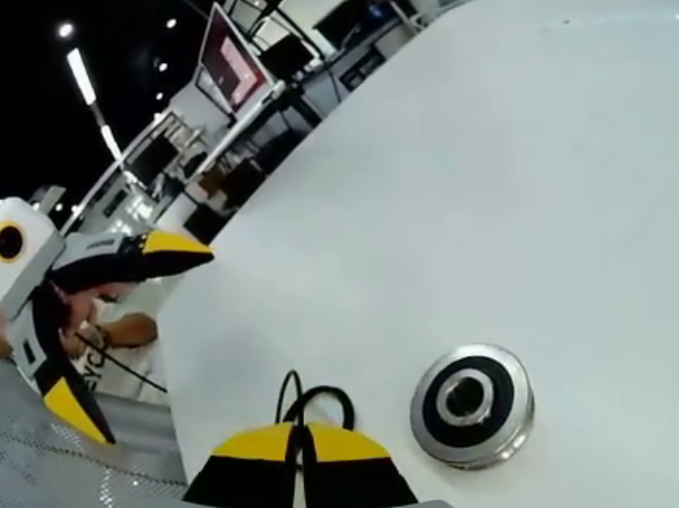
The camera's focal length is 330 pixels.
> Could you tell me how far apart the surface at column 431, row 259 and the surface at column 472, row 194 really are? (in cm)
5.3 cm.
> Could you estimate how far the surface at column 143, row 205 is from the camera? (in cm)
356.1 cm.
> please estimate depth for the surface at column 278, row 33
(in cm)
303.3 cm.
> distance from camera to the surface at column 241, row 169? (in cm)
283.6 cm.
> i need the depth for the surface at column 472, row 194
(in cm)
19.0 cm.
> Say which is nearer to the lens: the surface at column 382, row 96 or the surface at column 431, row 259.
The surface at column 431, row 259.
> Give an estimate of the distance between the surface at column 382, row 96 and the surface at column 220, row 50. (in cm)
41.5 cm.
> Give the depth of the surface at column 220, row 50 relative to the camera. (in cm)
61.0 cm.
